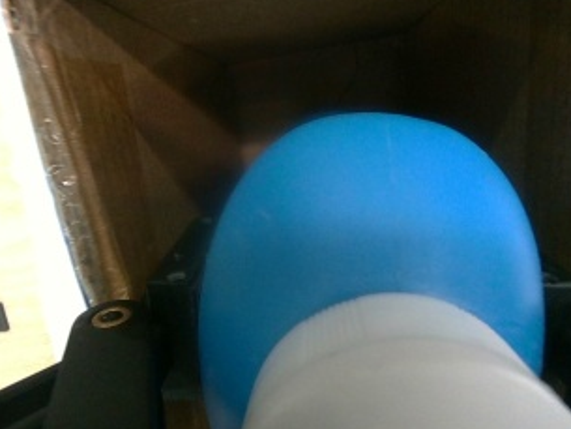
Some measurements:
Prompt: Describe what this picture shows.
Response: A close view of a rounded blue object with a white part at its near end, held by a black gripper over the inside of a brown cardboard box.

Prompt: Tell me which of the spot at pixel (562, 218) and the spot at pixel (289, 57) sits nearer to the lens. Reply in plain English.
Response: In the comparison between the spot at pixel (562, 218) and the spot at pixel (289, 57), the closer to the camera is the spot at pixel (562, 218).

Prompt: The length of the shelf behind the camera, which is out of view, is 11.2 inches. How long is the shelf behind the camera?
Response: The shelf behind the camera is 11.2 inches long.

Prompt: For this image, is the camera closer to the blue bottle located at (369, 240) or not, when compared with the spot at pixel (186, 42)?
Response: yes

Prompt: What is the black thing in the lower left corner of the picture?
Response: Part of a gripper

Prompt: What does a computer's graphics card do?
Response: It produces the images that are shown on the screen.

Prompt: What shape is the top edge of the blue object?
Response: Rounded, like a dome

